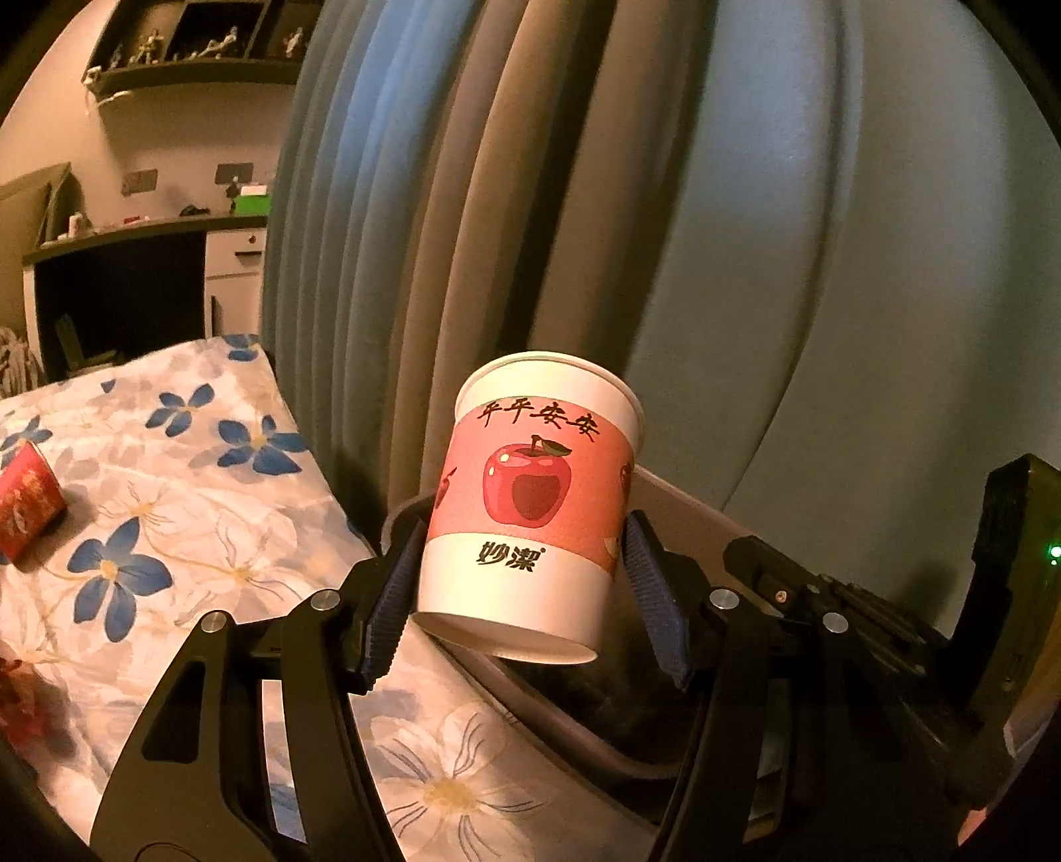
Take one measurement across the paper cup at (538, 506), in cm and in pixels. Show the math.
True size ~ 5.2 cm
Edges: (439, 485), (621, 524)
Size in the image = sqrt((621 - 439)**2 + (524 - 485)**2) = 186 px
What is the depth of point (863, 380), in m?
0.21
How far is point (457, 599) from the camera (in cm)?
8.8
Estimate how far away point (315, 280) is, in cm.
63.5
